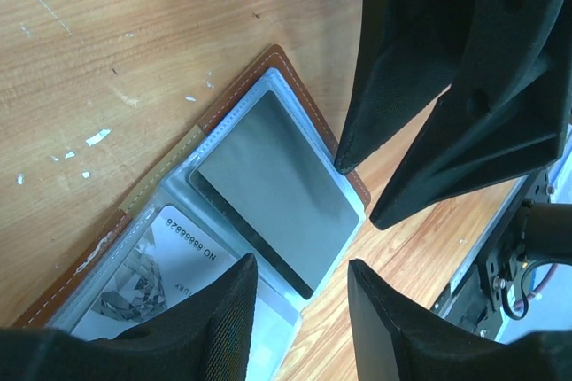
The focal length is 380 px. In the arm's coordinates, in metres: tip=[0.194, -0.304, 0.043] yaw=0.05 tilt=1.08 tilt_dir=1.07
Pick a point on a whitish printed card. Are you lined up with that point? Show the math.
Whitish printed card: pixel (158, 270)
Spot straight below the gripper: (266, 257)
Gap right in the picture: about -0.048 m
Gap up in the picture: about -0.001 m
Picture right, in the arm's axes = (cos(yaw), sin(yaw)) = (cos(0.05), sin(0.05)) = (0.999, 0.050)
Picture up, in the arm's axes = (-sin(yaw), cos(yaw)) = (-0.050, 0.999)
Move = gap right * picture right + gap up * picture up = -0.048 * (0.999, 0.050) + (-0.001) * (-0.050, 0.999) = (-0.048, -0.003) m
Goal = tip + move = (0.194, -0.304) + (-0.048, -0.003) = (0.146, -0.307) m
Distance to move = sqrt((-0.048)^2 + (-0.003)^2) = 0.048 m
Lined up (within 0.02 m)? 0.048 >= 0.02, so no
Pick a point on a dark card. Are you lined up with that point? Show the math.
Dark card: pixel (277, 190)
Spot straight below the gripper: (266, 257)
Gap right in the picture: about 0.005 m
Gap up in the picture: about 0.029 m
Picture right, in the arm's axes = (cos(yaw), sin(yaw)) = (cos(0.05), sin(0.05)) = (0.999, 0.050)
Picture up, in the arm's axes = (-sin(yaw), cos(yaw)) = (-0.050, 0.999)
Move = gap right * picture right + gap up * picture up = 0.005 * (0.999, 0.050) + 0.029 * (-0.050, 0.999) = (0.004, 0.029) m
Goal = tip + move = (0.194, -0.304) + (0.004, 0.029) = (0.198, -0.275) m
Distance to move = sqrt(0.004^2 + 0.029^2) = 0.029 m
Lined up (within 0.02 m)? 0.029 >= 0.02, so no
